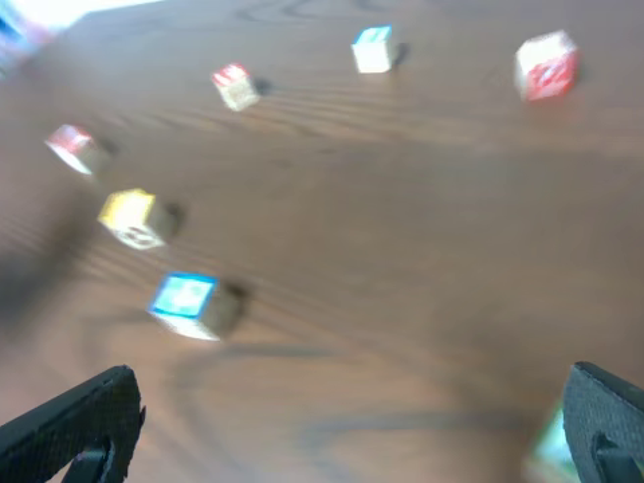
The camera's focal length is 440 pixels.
1. Which side of the frame should the block near (195,306) be slid toward to align with the gripper?
right
2. Horizontal direction for moving the block near (195,306) to the cube near (546,55)? (left/right)
right
3. Within the camera frame, is the block near (195,306) situated up or down from the cube near (546,55)?
down
